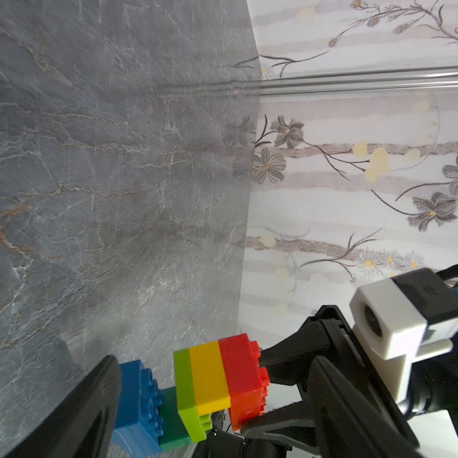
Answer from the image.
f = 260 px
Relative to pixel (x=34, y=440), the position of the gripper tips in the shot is higher.
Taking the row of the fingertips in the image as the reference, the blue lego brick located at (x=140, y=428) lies below it.
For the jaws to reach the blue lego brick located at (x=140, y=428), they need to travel 3.9 cm left, 6.7 cm down and 1.6 cm forward.
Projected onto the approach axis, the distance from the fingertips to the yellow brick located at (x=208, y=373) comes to 3.6 cm.
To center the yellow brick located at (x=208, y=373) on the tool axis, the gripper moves 0.1 cm left and 5.3 cm down.
